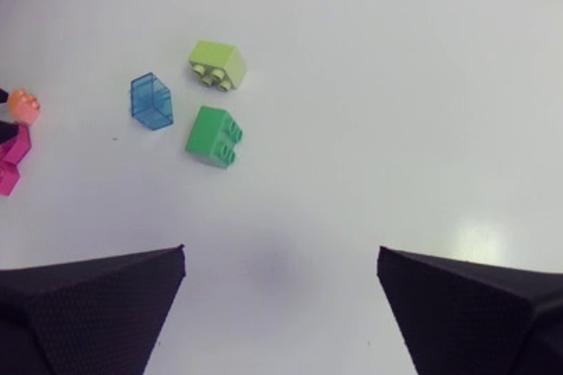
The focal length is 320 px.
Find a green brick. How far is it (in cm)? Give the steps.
Location: (216, 135)
Opposite edges: (206, 163), (224, 110)
Size in the image = √((224 - 206)² + (163 - 110)²) = 56 px
Actual size ≈ 3.4 cm
Depth = focal length × actual size / size in the image = 320 × 3.4 / 56 = 19.4 cm
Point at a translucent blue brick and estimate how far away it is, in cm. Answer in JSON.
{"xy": [150, 93], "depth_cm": 20.4}
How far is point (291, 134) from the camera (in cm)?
21.3
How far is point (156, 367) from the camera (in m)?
0.187
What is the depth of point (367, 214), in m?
0.194
